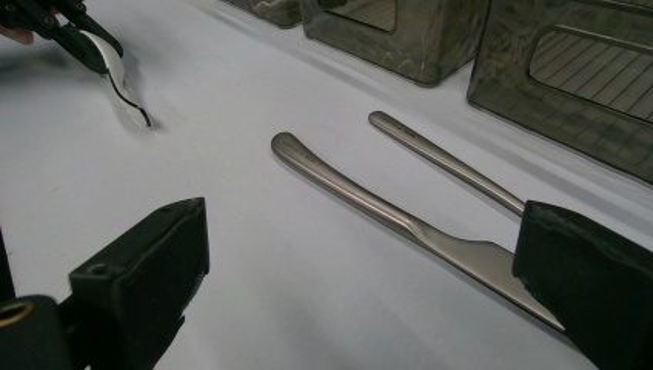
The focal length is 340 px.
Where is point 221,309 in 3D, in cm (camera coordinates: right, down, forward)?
(-4.7, 5.5, 14.8)

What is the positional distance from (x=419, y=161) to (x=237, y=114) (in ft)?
0.441

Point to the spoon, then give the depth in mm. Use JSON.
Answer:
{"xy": [114, 65], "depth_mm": 276}

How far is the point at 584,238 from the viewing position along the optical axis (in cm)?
6.7

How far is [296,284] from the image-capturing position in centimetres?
15.3

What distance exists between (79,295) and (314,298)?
4.10 inches

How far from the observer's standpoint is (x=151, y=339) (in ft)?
0.206

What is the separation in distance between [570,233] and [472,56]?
22.2 cm

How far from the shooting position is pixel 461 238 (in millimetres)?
159

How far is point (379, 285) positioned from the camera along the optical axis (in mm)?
147

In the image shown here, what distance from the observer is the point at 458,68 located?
0.251 metres

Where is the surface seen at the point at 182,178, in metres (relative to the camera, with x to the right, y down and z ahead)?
(-0.089, -0.004, 0.207)

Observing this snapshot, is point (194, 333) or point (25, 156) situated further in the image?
point (25, 156)

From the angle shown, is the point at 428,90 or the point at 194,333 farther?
the point at 428,90

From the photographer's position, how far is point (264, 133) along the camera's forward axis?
227 millimetres

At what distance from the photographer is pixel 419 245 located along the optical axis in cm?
15.8

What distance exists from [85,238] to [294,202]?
11.8cm

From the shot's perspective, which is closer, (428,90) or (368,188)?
(368,188)
